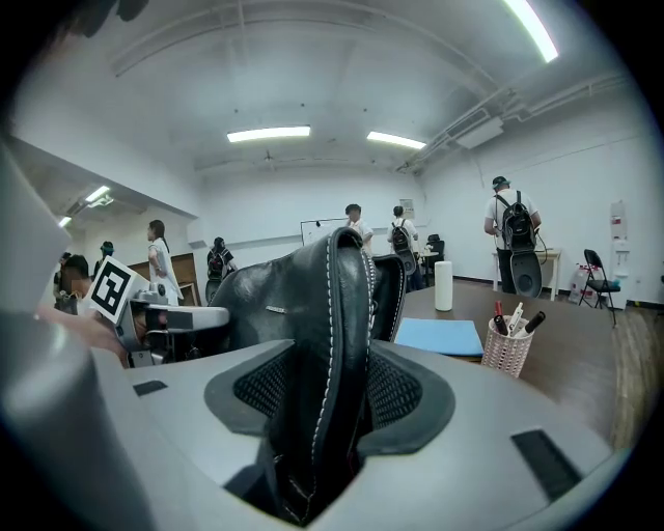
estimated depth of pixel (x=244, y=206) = 320.1 centimetres
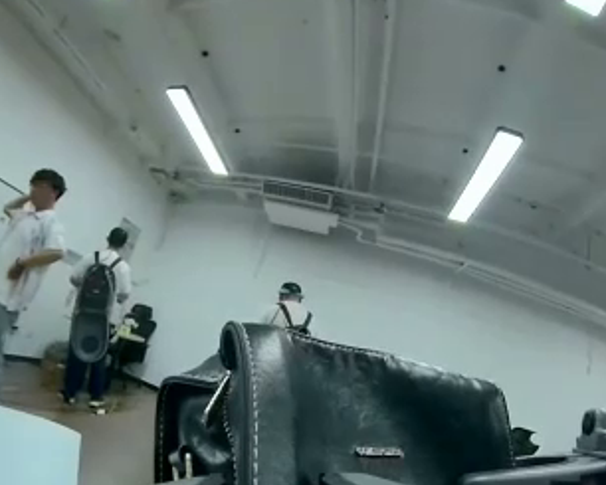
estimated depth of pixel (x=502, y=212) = 387.6 centimetres
